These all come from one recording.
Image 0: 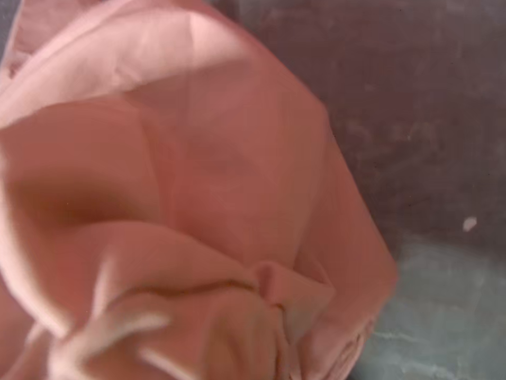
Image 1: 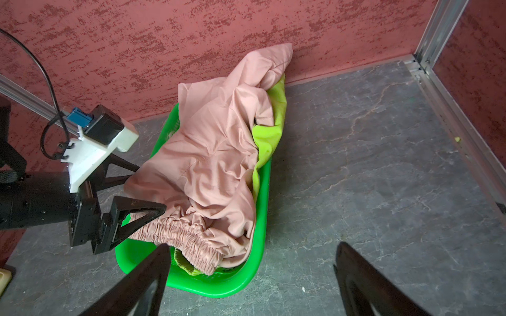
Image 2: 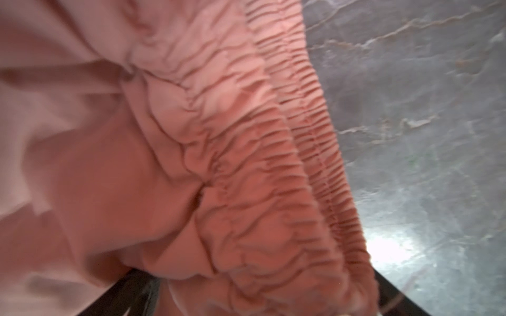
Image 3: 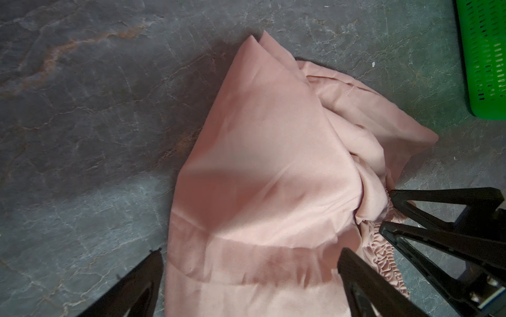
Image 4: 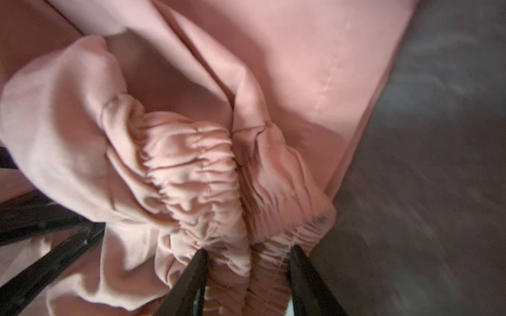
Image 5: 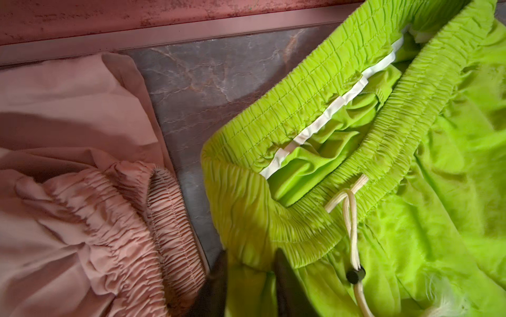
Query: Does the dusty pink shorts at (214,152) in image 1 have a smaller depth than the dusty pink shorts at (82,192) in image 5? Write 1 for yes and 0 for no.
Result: 0
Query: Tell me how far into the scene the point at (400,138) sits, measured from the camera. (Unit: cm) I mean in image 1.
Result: roughly 33.6 centimetres
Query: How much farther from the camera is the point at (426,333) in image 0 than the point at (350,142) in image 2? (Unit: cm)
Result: 10.8 centimetres
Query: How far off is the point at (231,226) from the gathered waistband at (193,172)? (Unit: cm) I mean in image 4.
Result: roughly 2.6 centimetres
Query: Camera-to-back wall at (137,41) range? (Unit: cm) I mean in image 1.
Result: roughly 44.8 centimetres
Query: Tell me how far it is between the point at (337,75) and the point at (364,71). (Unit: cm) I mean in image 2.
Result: roughly 1.3 centimetres
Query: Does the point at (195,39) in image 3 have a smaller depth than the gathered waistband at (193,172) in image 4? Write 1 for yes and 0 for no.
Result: 0
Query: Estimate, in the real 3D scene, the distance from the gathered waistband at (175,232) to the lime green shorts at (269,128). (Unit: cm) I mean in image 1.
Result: roughly 20.9 centimetres
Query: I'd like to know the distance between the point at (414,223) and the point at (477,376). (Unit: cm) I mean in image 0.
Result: roughly 7.7 centimetres
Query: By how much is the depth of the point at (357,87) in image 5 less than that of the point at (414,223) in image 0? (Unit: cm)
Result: 3.2 centimetres
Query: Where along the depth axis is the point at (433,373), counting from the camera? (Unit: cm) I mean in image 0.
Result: roughly 19.5 centimetres
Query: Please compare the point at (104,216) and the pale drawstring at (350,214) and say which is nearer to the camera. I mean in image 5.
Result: the point at (104,216)
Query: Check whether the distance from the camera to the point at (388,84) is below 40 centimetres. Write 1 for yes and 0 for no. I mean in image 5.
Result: 1
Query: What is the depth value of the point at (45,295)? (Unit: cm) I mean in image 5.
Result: roughly 11.5 centimetres
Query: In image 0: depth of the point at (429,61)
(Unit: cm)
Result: roughly 22.9 centimetres
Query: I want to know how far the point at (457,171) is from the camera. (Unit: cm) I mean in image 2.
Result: roughly 8.9 centimetres
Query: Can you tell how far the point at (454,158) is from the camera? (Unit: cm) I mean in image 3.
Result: roughly 31.4 centimetres
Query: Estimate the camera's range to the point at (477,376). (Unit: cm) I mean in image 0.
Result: roughly 18.8 centimetres
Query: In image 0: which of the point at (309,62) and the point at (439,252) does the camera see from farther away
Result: the point at (309,62)
